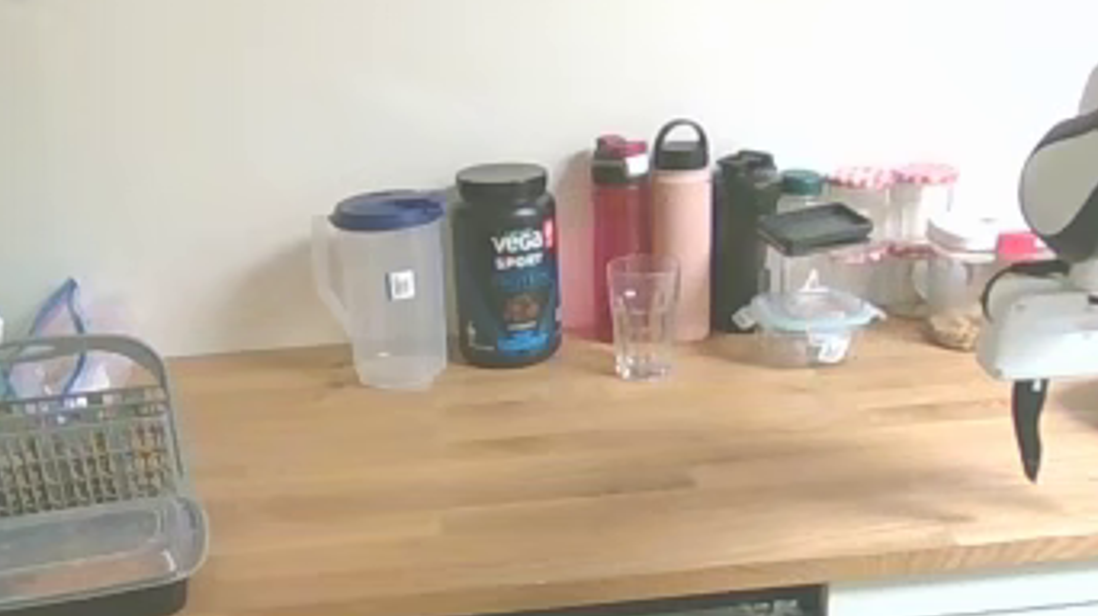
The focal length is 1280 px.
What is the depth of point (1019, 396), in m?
1.07
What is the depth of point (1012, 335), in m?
1.03
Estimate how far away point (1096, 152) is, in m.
0.85
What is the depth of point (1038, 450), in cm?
107.4
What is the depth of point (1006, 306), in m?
1.02
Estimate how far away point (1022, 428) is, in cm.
107.7
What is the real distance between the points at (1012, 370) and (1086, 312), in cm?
7.2
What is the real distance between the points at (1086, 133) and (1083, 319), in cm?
21.7
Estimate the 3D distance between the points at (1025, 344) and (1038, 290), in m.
0.04
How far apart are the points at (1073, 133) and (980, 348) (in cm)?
22.4
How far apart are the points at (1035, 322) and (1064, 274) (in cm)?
4.3
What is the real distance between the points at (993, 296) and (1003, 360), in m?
0.05
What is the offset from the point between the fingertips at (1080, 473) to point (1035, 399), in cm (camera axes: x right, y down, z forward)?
-5.6, -6.3, -4.1
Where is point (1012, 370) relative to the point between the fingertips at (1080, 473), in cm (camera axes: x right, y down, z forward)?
-8.2, -8.6, -6.0
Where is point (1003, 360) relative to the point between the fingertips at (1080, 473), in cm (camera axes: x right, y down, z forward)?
-9.1, -9.4, -6.4
